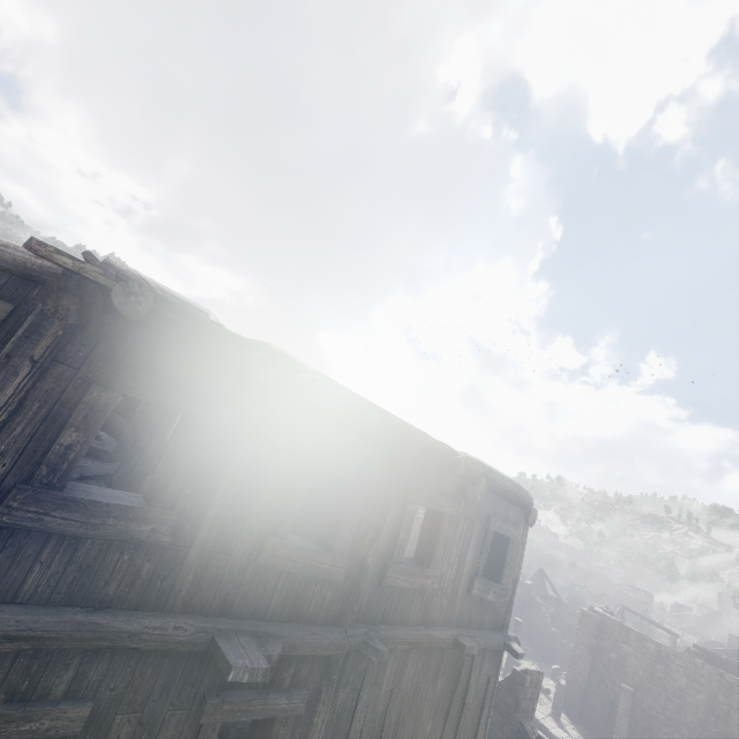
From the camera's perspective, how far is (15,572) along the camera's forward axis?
2.95 meters

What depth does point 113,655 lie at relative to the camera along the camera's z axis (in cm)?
337

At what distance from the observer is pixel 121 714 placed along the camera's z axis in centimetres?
340

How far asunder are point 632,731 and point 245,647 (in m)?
32.4

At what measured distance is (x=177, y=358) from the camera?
3.75 metres

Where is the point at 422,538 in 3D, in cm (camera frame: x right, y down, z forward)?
(91, 294, 643)

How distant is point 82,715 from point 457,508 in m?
5.25

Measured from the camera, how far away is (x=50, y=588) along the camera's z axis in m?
3.09

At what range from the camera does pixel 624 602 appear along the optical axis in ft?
262

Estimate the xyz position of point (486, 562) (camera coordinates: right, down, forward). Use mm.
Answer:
(2472, 4079, 7793)

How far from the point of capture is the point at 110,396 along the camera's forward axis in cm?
334

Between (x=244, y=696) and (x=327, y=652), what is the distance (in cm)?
107

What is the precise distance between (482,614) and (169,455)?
6.66m

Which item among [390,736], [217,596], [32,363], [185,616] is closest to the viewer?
[32,363]

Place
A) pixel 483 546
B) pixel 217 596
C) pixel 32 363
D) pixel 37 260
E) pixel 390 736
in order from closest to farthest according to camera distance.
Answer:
pixel 32 363 < pixel 217 596 < pixel 37 260 < pixel 390 736 < pixel 483 546

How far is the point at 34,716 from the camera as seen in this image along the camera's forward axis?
2.95 meters

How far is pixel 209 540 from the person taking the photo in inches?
155

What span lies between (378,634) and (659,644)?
96.9 feet

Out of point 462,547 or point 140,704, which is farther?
point 462,547

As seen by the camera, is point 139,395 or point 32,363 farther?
point 139,395

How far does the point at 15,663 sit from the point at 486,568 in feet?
24.2

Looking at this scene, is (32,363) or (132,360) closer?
(32,363)

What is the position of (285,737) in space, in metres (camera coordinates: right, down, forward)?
(-1.00, 4.39, 4.41)
